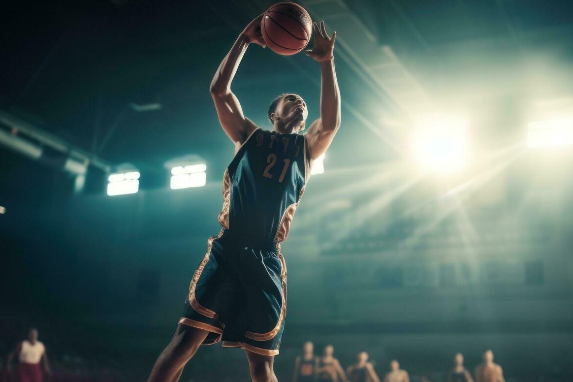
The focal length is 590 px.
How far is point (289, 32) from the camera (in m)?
2.990
